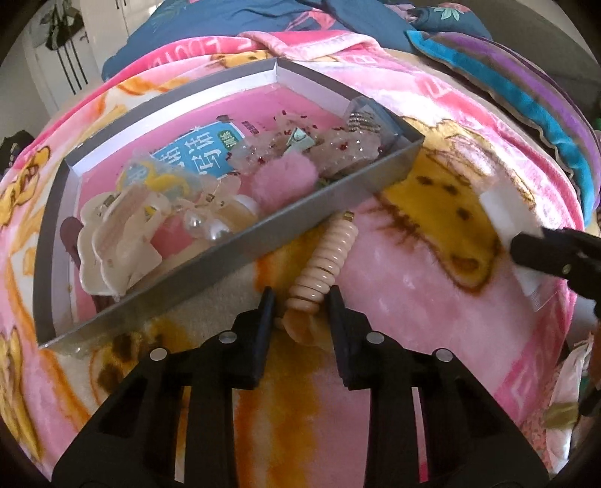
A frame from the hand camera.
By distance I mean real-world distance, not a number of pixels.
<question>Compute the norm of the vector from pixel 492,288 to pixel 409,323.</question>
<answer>7.3 cm.</answer>
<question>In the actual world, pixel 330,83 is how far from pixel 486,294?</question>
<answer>22.8 cm.</answer>
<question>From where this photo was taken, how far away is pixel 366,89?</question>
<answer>23.8 cm.</answer>
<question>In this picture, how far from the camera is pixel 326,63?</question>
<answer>29.1 cm.</answer>
